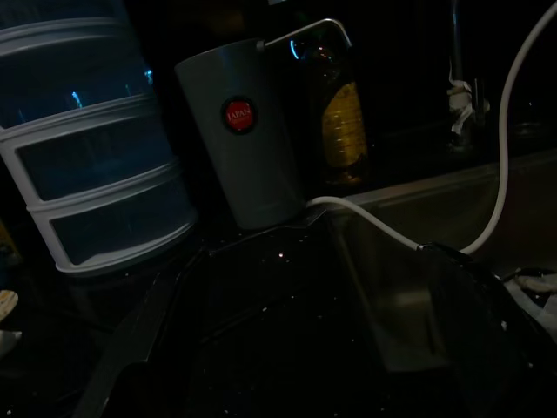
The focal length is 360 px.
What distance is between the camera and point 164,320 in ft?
0.238

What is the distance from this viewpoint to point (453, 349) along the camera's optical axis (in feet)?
0.287

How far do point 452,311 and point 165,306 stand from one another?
0.070 m

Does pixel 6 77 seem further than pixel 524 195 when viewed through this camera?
No

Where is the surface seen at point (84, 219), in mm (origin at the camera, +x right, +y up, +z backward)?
(-293, -14, -518)

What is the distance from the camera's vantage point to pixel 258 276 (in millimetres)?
376

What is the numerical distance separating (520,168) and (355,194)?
0.848 feet

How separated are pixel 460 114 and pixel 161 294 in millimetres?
595

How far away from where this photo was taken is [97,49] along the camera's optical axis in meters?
0.495

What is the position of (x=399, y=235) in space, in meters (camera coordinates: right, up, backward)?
(0.173, -0.040, -0.532)

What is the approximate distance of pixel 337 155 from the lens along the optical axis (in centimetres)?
61.3

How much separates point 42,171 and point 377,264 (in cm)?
51.2

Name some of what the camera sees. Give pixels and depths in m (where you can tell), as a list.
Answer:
- grey jug (239, 153): 0.457 m
- tiered blue container (95, 173)

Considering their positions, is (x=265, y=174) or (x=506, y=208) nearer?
(x=265, y=174)

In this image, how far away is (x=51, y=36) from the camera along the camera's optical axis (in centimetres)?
43.1

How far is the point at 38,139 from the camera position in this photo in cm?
43.6

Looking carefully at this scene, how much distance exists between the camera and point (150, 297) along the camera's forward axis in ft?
0.262
